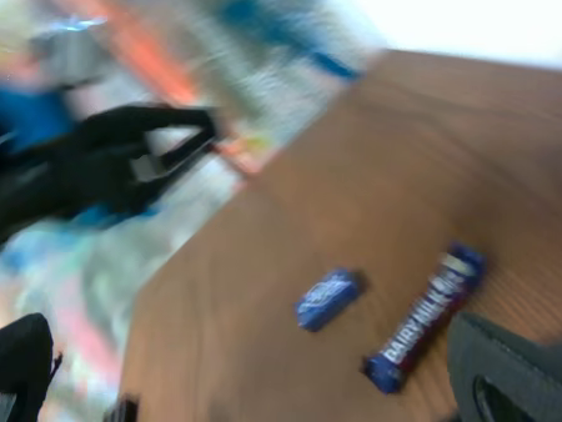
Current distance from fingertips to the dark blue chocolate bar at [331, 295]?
38.3 cm.
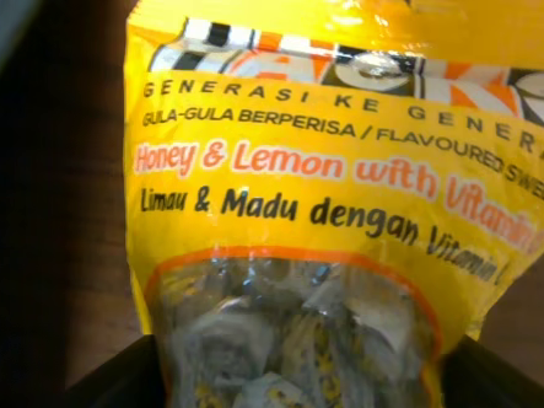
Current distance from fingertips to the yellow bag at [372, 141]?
5.5 cm.
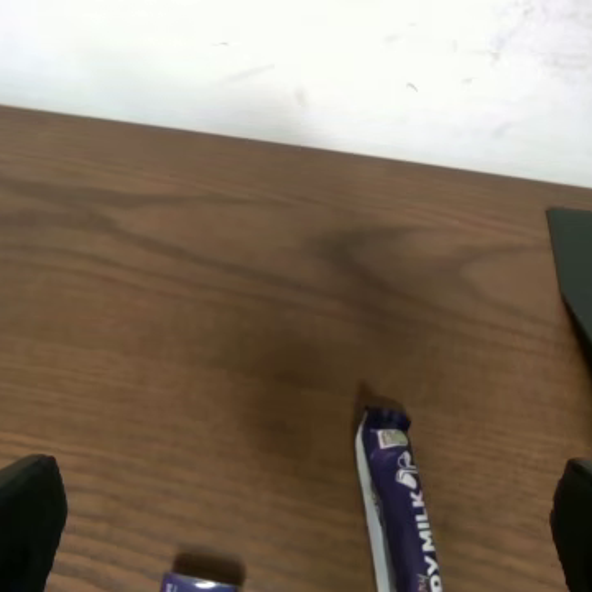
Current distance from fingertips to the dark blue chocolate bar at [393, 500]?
21.6 cm.
